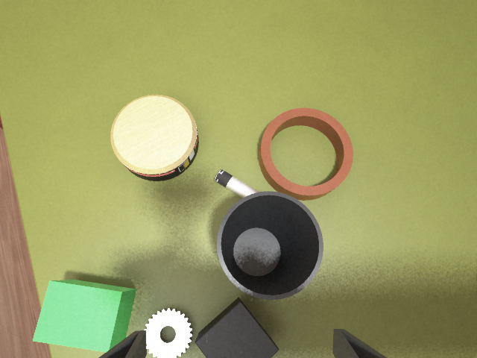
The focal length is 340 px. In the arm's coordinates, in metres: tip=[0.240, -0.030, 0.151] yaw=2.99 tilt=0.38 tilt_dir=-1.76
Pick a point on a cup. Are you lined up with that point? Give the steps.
Cup: pixel (270, 245)
Where the gripper would land: (230, 296)
Error right in the image ≈ 0.040 m
Error up in the image ≈ 0.049 m
Image right, in the arm's axes = (cos(yaw), sin(yaw)) = (cos(2.99), sin(2.99)) = (-0.989, 0.151)
Image up, in the arm's axes = (-sin(yaw), cos(yaw)) = (-0.151, -0.989)
Move = error right · image right + error up · image up = 0.040 · (-0.989, 0.151) + 0.049 · (-0.151, -0.989) = (-0.047, -0.042) m
Target = tip + move = (0.240, -0.030) + (-0.047, -0.042) = (0.193, -0.072) m
Distance to move = √((-0.047)² + (-0.042)²) = 0.063 m
Lined up (within 0.02 m)? 0.063 ≥ 0.02, so no
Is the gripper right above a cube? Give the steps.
Cube: pixel (235, 335)
Where the gripper would land: (230, 296)
Error right in the image ≈ 0.004 m
Error up in the image ≈ -0.027 m
Image right, in the arm's axes = (cos(yaw), sin(yaw)) = (cos(2.99), sin(2.99)) = (-0.989, 0.151)
Image up, in the arm's axes = (-sin(yaw), cos(yaw)) = (-0.151, -0.989)
Move = error right · image right + error up · image up = 0.004 · (-0.989, 0.151) + (-0.027) · (-0.151, -0.989) = (0.000, 0.027) m
Target = tip + move = (0.240, -0.030) + (0.000, 0.027) = (0.240, -0.003) m
Distance to move = √(0.000² + 0.027²) = 0.027 m
Lined up (within 0.02 m)? 0.027 ≥ 0.02, so no
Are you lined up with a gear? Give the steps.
Gear: pixel (159, 341)
Where the gripper would land: (230, 296)
Error right in the image ≈ -0.064 m
Error up in the image ≈ -0.037 m
Image right, in the arm's axes = (cos(yaw), sin(yaw)) = (cos(2.99), sin(2.99)) = (-0.989, 0.151)
Image up, in the arm's axes = (-sin(yaw), cos(yaw)) = (-0.151, -0.989)
Move = error right · image right + error up · image up = -0.064 · (-0.989, 0.151) + (-0.037) · (-0.151, -0.989) = (0.069, 0.027) m
Target = tip + move = (0.240, -0.030) + (0.069, 0.027) = (0.309, -0.003) m
Distance to move = √(0.069² + 0.027²) = 0.074 m
Lined up (within 0.02 m)? 0.074 ≥ 0.02, so no
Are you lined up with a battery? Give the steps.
Battery: pixel (234, 184)
Where the gripper would land: (230, 296)
Error right in the image ≈ 0.004 m
Error up in the image ≈ 0.109 m
Image right, in the arm's axes = (cos(yaw), sin(yaw)) = (cos(2.99), sin(2.99)) = (-0.989, 0.151)
Image up, in the arm's axes = (-sin(yaw), cos(yaw)) = (-0.151, -0.989)
Move = error right · image right + error up · image up = 0.004 · (-0.989, 0.151) + 0.109 · (-0.151, -0.989) = (-0.020, -0.107) m
Target = tip + move = (0.240, -0.030) + (-0.020, -0.107) = (0.220, -0.137) m
Distance to move = √((-0.020)² + (-0.107)²) = 0.109 m
Lined up (within 0.02 m)? 0.109 ≥ 0.02, so no
